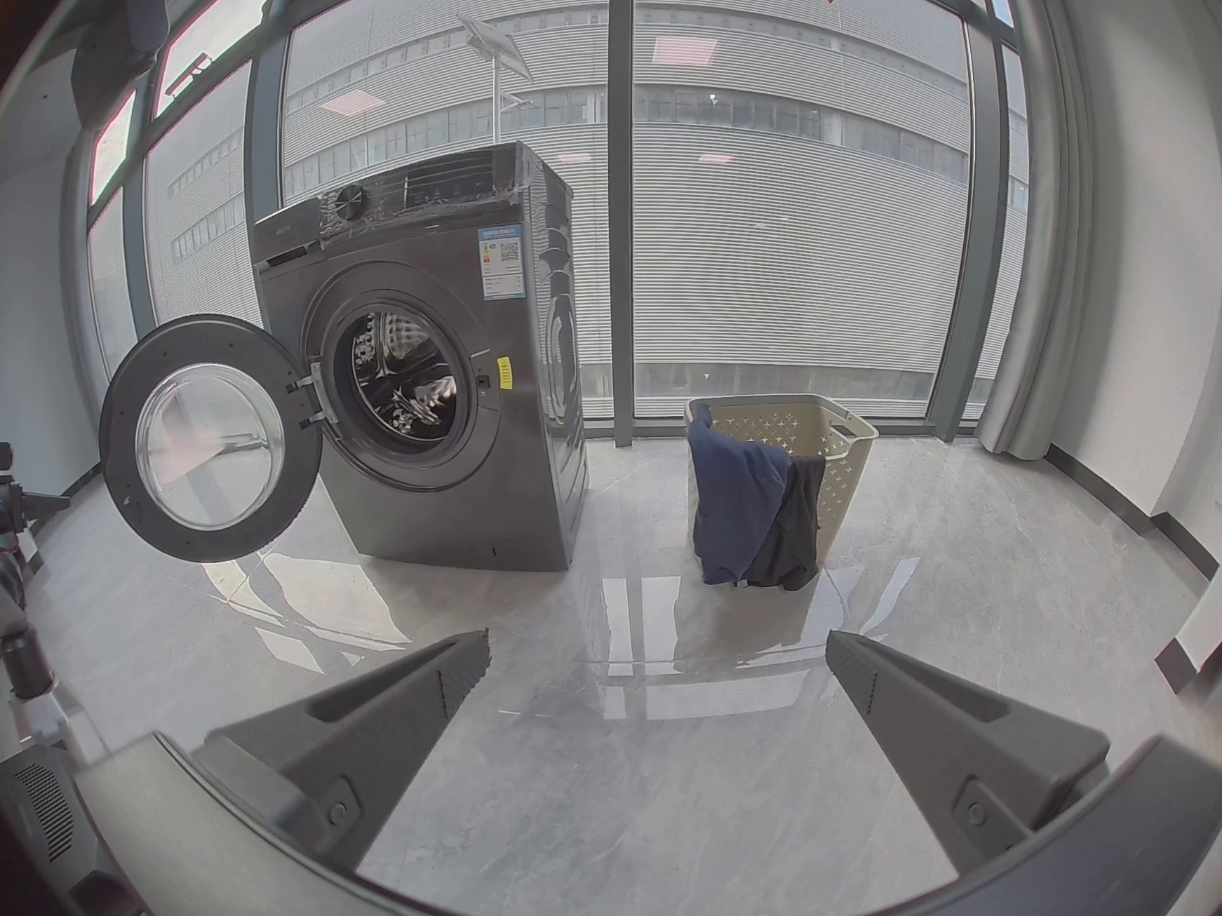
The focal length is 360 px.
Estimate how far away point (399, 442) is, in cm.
68.6
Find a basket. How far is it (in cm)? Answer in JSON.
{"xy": [804, 424], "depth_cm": 88.3}
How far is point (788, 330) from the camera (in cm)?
133.2
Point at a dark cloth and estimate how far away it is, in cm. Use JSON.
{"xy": [739, 476], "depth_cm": 58.5}
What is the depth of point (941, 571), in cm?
76.3
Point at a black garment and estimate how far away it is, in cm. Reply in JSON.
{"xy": [785, 562], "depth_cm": 67.6}
